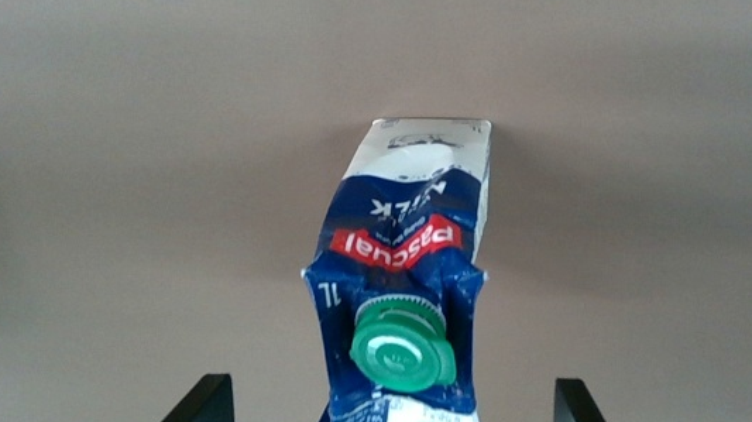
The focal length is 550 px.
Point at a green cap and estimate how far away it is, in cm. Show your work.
Position in the image: (401, 349)
Edges: (353, 343), (449, 343)
Size in the image = 449 - 353 = 96 px
True size ~ 3.1 cm
Depth = focal length * true size / size in the image = 550 * 3.1 / 96 = 17.8 cm
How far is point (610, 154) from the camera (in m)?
0.341
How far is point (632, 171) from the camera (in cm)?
34.5
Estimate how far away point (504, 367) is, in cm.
41.3
